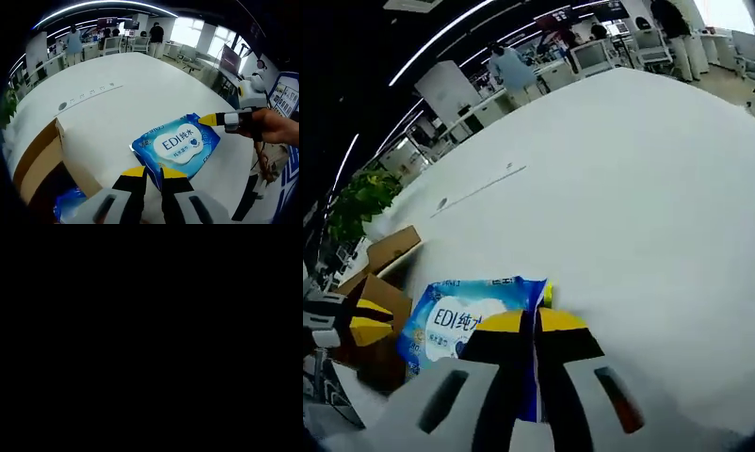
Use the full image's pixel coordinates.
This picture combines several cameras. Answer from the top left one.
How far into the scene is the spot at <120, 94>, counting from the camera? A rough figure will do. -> Measured from the camera, the spot at <120, 94> is 308 mm away.
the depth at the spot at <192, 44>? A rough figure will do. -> The distance between the camera and the spot at <192, 44> comes out to 2891 mm.
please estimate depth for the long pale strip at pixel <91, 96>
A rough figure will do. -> The depth of the long pale strip at pixel <91, 96> is 282 mm.
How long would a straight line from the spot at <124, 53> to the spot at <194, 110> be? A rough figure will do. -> Straight-line distance, the spot at <124, 53> to the spot at <194, 110>: 829 mm.
